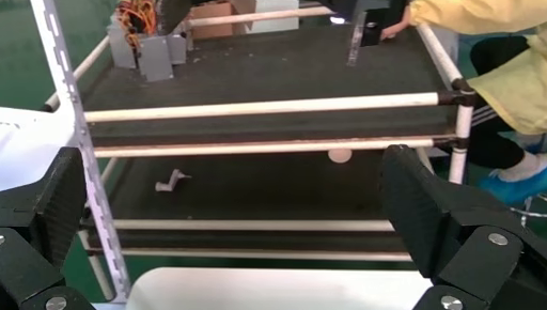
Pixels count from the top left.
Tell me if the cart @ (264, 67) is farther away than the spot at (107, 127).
Yes
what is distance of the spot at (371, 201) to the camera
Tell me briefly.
Approximately 175 cm.
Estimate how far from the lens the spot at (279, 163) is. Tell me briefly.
Somewhere near 190 cm.
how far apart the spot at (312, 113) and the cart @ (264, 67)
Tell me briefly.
Somewhere around 39 cm.
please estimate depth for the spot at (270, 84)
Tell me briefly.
Somewhere near 149 cm.
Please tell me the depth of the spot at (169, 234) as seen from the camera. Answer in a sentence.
I'd estimate 165 cm.
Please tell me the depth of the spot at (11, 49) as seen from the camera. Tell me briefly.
Around 431 cm.
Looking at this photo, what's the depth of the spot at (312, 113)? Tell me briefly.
Roughly 130 cm.
